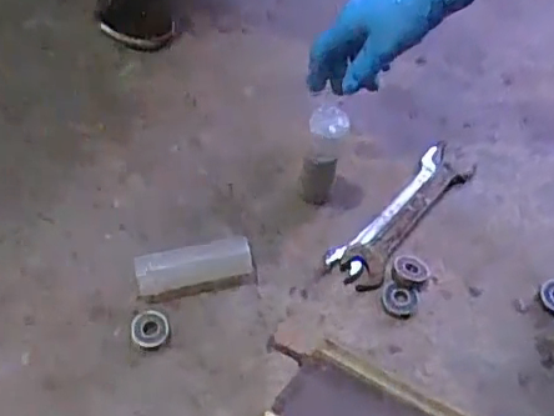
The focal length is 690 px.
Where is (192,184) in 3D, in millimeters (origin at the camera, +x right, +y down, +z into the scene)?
(-83, -23, 671)

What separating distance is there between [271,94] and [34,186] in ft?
0.920

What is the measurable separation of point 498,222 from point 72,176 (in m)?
0.408

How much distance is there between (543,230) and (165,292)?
35.2 centimetres

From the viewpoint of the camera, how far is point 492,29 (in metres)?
0.800

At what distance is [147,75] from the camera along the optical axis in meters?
0.732

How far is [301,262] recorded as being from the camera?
2.154 feet

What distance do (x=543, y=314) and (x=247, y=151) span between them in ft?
1.018

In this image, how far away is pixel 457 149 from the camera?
0.707m

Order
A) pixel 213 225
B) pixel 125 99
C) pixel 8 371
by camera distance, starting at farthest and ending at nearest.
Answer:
pixel 125 99 → pixel 213 225 → pixel 8 371

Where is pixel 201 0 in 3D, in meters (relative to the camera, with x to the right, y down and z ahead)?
(-0.088, -0.239, 0.788)

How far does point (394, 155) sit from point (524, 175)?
0.124 metres

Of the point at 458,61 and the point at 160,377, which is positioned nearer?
the point at 160,377

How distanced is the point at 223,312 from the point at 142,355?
0.091m

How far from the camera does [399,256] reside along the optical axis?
0.641 m

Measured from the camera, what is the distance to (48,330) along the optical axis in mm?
587

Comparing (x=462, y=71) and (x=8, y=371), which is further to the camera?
(x=462, y=71)

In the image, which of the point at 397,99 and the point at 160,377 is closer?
the point at 160,377

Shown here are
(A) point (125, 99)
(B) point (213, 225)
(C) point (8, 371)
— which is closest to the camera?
(C) point (8, 371)

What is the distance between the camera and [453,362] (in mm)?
596

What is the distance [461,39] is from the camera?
0.790m

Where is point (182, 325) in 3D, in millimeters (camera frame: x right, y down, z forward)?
(-86, 106, 624)

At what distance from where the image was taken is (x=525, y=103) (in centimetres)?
73.8
